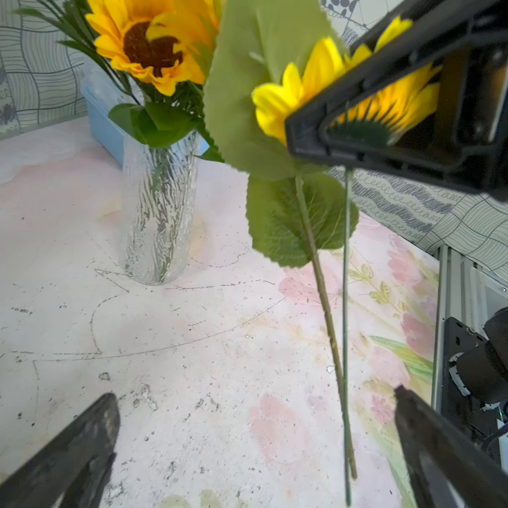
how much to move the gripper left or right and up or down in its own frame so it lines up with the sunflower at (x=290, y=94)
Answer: 1.3 cm right; 8.8 cm up
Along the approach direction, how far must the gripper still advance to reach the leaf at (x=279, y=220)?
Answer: about 7.1 cm
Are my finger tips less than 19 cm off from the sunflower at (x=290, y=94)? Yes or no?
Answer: yes
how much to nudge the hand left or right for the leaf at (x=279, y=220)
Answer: 1.1 cm right
